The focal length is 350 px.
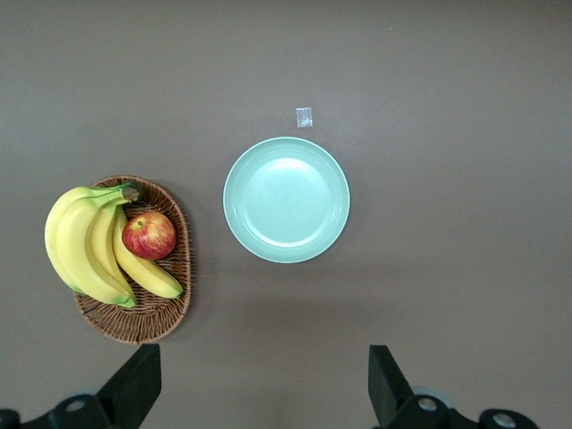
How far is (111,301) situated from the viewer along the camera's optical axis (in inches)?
21.13

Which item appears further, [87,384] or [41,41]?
[87,384]

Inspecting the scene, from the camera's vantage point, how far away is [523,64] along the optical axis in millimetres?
528

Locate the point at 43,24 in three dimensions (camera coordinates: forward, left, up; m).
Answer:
(0.582, 0.399, 0.313)

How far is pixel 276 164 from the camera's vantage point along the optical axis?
0.564 metres

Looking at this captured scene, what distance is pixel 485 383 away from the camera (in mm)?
572

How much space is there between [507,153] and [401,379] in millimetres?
541

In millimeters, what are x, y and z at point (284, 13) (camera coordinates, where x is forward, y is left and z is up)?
(550, 2, 314)

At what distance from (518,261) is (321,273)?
0.312 metres

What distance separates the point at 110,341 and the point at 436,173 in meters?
0.623

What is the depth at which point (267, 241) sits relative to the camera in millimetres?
571

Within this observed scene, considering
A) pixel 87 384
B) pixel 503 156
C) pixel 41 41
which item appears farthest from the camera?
pixel 87 384

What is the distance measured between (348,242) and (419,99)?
9.78 inches

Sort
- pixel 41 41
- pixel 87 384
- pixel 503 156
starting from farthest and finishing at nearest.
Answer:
1. pixel 87 384
2. pixel 41 41
3. pixel 503 156

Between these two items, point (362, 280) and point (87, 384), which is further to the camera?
point (87, 384)

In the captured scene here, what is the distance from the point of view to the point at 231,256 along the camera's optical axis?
1.933 ft

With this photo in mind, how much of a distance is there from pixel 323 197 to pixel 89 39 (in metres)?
0.461

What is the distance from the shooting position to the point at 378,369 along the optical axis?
0.132 metres

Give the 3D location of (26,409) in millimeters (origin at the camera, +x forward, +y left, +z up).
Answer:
(645, 477, -359)

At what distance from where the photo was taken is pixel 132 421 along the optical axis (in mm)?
123

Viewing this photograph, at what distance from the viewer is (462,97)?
539 mm

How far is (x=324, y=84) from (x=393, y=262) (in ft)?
0.997

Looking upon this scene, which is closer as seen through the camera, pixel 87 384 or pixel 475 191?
pixel 475 191
